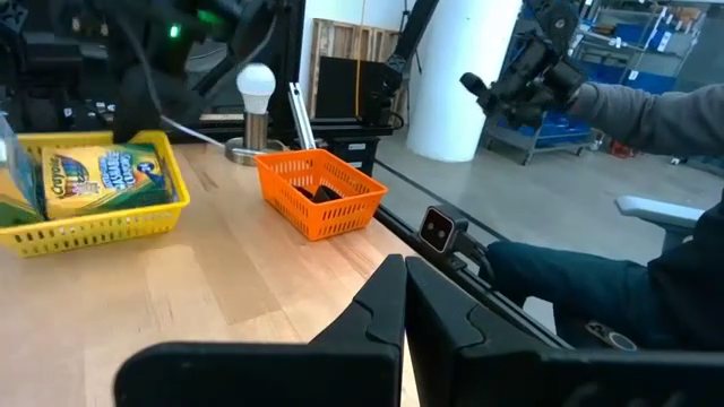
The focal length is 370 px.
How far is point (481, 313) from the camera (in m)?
0.070
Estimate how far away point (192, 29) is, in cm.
34.0
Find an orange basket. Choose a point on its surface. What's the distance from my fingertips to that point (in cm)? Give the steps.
Where the fingertips would meet: pixel (399, 270), depth ~ 11.0 cm
Orange basket: pixel (308, 169), depth ~ 54.8 cm
Ahead = object depth - fingertip depth = 54.8 - 11.0 = 43.8 cm
Right of the fingertips ~ -9.5 cm
Down from the fingertips ~ -7.5 cm
Total distance = sqrt(ahead**2 + right**2 + down**2) = sqrt(43.8**2 + (-9.5)**2 + (-7.5)**2) = 45.4 cm
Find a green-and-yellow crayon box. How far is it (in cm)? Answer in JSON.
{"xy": [104, 179], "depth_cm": 37.8}
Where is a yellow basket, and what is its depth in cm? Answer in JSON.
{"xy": [43, 237], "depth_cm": 33.4}
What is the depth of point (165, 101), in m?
0.373
